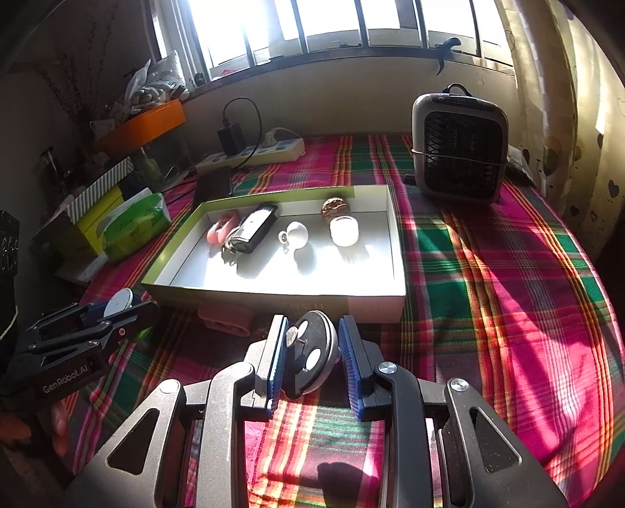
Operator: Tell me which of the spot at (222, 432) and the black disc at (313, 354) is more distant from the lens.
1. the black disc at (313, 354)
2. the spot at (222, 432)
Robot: 1. the black disc at (313, 354)
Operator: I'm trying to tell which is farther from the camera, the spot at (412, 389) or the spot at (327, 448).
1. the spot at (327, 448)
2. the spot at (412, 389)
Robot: 1. the spot at (327, 448)
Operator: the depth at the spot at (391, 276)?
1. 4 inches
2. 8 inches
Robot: 2. 8 inches
